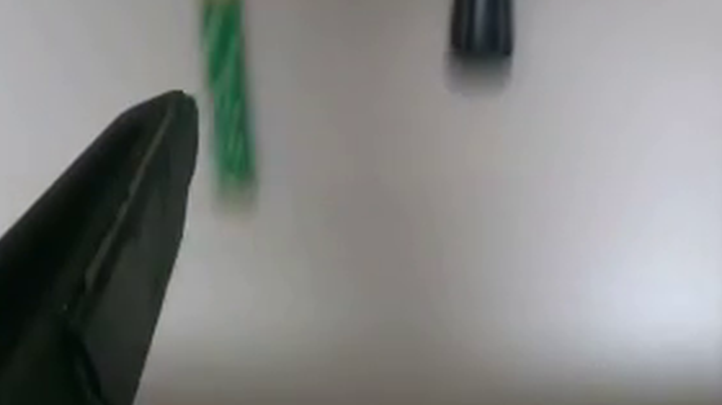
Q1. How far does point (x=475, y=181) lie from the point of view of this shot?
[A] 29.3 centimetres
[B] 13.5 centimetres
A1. [A] 29.3 centimetres

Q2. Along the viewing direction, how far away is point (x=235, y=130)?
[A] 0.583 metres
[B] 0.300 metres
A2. [B] 0.300 metres

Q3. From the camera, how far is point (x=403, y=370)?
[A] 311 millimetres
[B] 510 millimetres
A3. [A] 311 millimetres

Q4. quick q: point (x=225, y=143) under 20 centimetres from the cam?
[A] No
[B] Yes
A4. [A] No

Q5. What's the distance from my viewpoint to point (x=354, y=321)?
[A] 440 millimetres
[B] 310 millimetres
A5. [B] 310 millimetres

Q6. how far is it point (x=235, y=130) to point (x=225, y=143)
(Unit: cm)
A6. 0.6 centimetres

